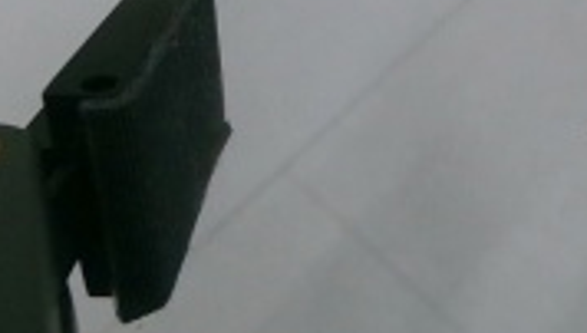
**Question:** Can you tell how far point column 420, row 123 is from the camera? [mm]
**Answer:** Depth: 170mm.

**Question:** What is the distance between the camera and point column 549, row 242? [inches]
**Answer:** Estimated at 6.1in.

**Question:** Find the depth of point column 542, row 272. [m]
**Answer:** Somewhere near 0.153m.

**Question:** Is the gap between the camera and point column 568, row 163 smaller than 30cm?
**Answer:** yes

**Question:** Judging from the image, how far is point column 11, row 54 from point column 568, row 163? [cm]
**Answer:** approx 14.0cm

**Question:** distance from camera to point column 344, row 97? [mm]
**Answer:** 174mm or so.

